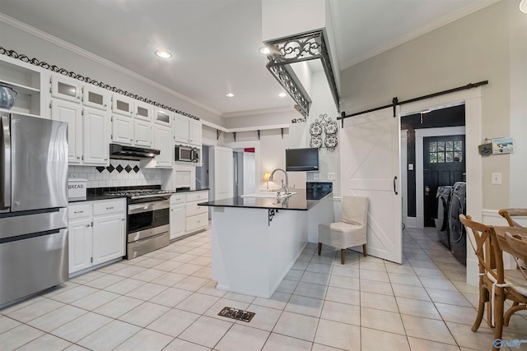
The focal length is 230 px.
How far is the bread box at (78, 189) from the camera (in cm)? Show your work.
Edge pixels: (76, 178), (76, 201)
Real size: about 28.7 cm
Apparent size = 201 - 178 = 23 px
Depth = focal length * real size / apparent size = 230 * 28.7 / 23 = 287.0 cm
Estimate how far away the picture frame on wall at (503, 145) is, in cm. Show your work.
Edge pixels: (492, 145), (513, 145)
Real size: about 21.3 cm
Apparent size = 513 - 492 = 21 px
Depth = focal length * real size / apparent size = 230 * 21.3 / 21 = 233.3 cm
